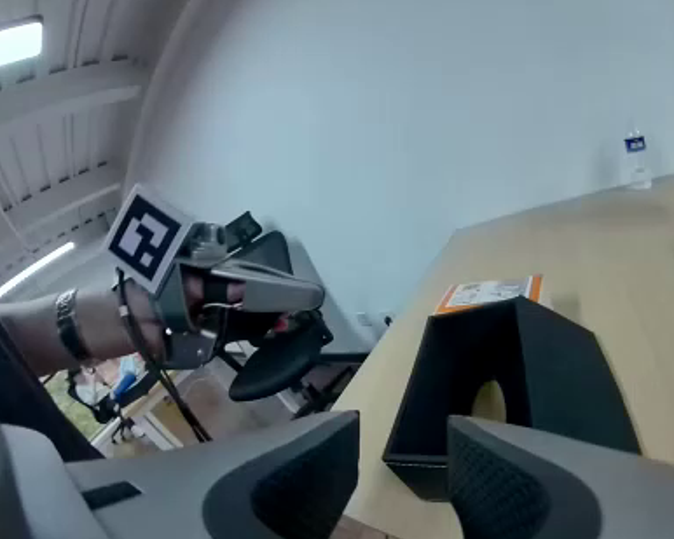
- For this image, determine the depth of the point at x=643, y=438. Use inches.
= 4
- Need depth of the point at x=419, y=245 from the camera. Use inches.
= 43
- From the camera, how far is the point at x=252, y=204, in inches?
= 61
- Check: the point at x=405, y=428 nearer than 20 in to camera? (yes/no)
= yes
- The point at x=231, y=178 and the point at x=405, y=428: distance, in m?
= 1.66
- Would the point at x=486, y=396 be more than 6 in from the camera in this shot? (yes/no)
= yes
